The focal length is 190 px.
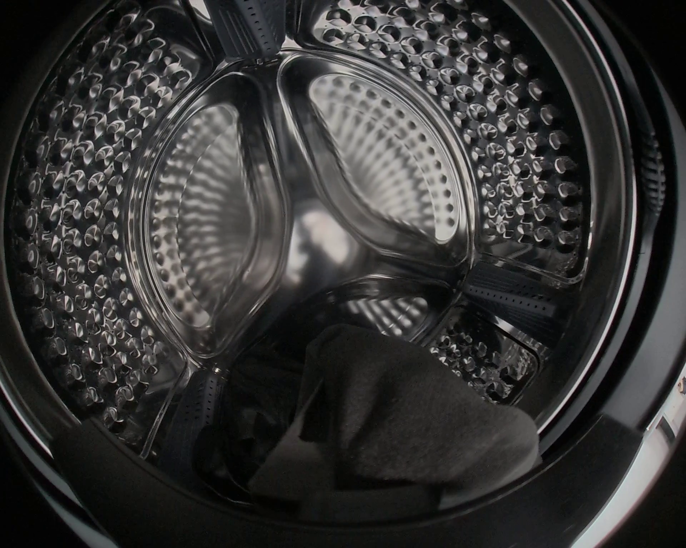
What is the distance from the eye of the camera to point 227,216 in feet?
0.555

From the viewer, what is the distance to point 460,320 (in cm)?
27.0

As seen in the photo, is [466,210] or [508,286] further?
[466,210]

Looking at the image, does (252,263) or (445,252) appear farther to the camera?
(445,252)

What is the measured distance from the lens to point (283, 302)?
0.193m

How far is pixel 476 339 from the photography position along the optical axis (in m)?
0.226

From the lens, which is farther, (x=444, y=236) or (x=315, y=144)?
(x=444, y=236)

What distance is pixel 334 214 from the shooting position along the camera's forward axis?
188mm

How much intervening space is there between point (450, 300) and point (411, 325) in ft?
0.271

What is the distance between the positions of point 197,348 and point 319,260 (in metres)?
0.217

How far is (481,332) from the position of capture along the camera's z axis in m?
0.226

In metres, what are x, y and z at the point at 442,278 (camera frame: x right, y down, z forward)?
(0.155, 0.006, 0.264)

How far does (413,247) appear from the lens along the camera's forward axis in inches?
9.05

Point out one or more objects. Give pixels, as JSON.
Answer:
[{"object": "perforated steel drum", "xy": [86, 214]}]

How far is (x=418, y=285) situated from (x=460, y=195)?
154mm

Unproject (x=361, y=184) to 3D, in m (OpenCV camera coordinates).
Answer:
(0.022, -0.102, 0.196)

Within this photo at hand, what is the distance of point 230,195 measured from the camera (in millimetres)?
161
